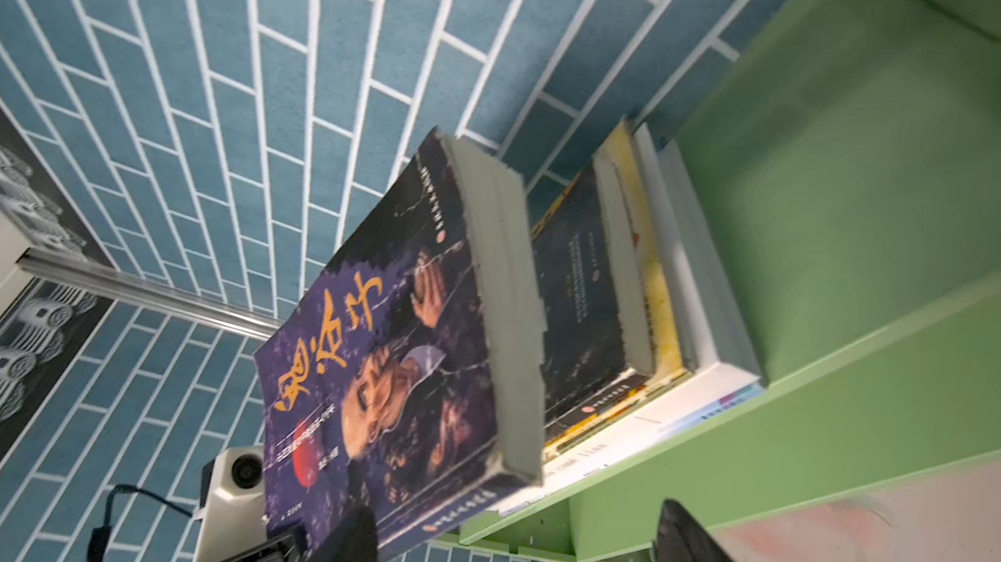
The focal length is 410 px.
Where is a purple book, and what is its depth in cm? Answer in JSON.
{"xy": [399, 370], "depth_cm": 17.8}
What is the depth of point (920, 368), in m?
0.255
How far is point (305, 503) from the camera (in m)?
0.223
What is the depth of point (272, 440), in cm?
25.7
